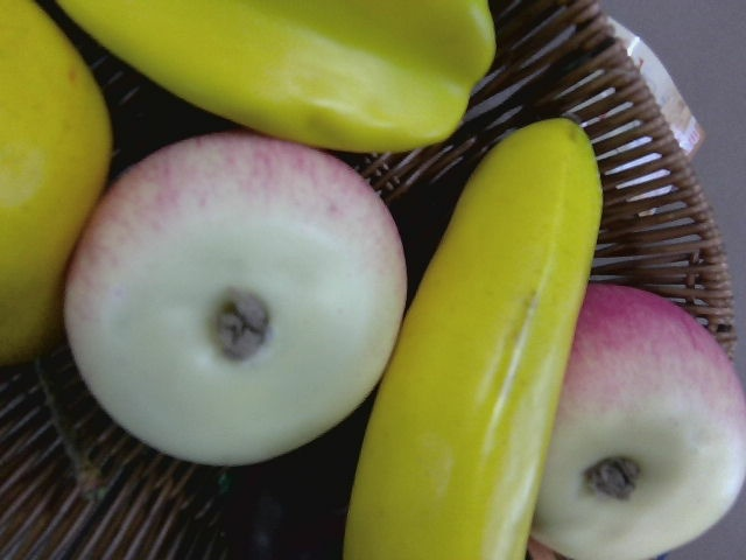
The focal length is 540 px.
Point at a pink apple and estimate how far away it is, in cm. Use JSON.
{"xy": [237, 280], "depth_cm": 10.9}
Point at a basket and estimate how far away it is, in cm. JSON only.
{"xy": [125, 501], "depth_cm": 17.5}
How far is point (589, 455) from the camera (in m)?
0.138
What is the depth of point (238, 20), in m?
0.105
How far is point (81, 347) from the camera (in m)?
0.114
